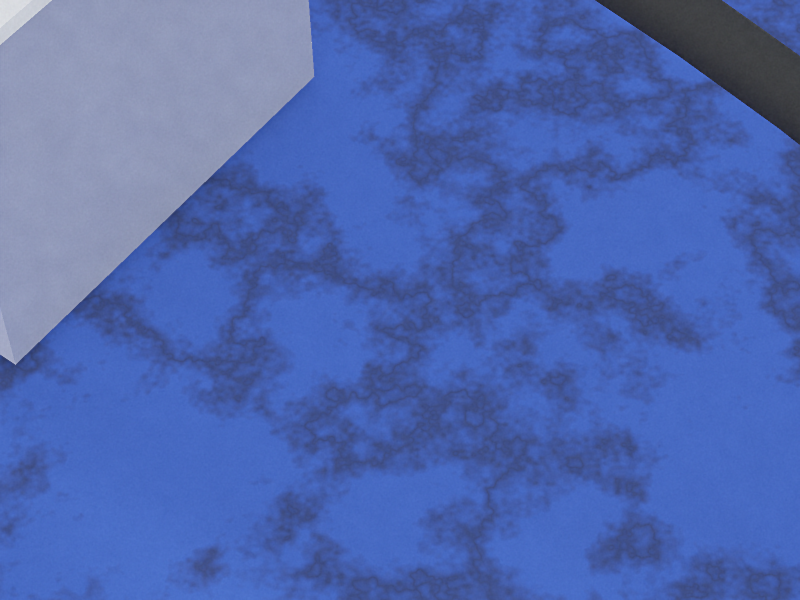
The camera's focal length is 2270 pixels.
Q1. Could you estimate how far point (24, 295) is from the camera?
Options: 56.0 cm | 112.9 cm
A1. 56.0 cm

Q2. Is point (639, 45) more remote from the camera than point (21, 109)?
Options: No | Yes
A2. Yes

Q3. From where this photo was taken, how far away is point (203, 131)?
Options: 18.2 cm | 32.8 cm | 59.4 cm | 107.3 cm
A3. 59.4 cm

Q4. what depth is point (1, 341) at
Options: 56.8 cm | 158.4 cm | 34.0 cm | 94.8 cm
A4. 56.8 cm

Q5. What depth would a depth sensor at the camera report for point (182, 3)?
Options: 106.7 cm | 55.4 cm
A5. 55.4 cm

Q6. Tell me if point (69, 303) is nearer to the camera than 100 cm.
Options: Yes | No
A6. Yes

Q7. Find the real distance, not the image one, between point (21, 109) and point (1, 341).
Options: 7.4 cm | 10.8 cm
A7. 7.4 cm

